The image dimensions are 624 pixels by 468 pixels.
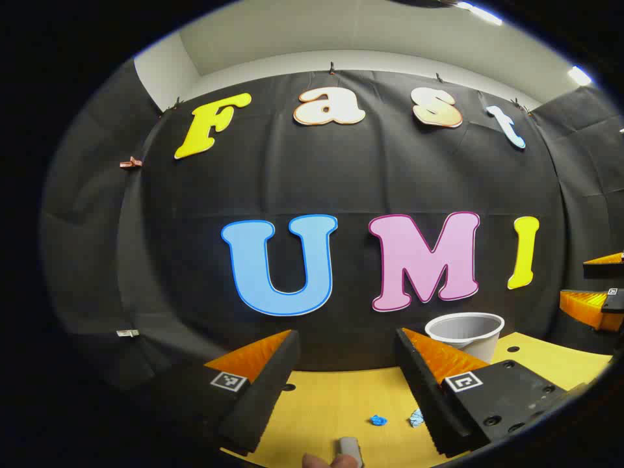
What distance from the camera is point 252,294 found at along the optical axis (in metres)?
0.54

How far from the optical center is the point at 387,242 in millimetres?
502

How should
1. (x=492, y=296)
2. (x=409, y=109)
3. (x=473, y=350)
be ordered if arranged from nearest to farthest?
(x=473, y=350) < (x=492, y=296) < (x=409, y=109)

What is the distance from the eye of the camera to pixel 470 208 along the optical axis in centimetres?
47.8

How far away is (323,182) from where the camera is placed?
541 mm

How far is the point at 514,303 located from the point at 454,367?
747mm

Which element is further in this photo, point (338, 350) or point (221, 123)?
point (221, 123)

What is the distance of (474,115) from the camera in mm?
495

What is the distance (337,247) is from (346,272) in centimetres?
7.6

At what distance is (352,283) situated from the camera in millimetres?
511

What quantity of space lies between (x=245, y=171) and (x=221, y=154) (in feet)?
0.44

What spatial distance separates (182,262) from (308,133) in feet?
1.98

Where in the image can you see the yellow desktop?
(329, 403)

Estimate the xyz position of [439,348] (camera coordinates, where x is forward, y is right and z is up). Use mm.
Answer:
(94, 77, -84)

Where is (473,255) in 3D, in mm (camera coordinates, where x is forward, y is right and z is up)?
(463, 460, -71)

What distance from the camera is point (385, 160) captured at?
525 mm

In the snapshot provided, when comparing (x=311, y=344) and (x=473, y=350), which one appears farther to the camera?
(x=311, y=344)

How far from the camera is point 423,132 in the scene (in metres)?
0.52
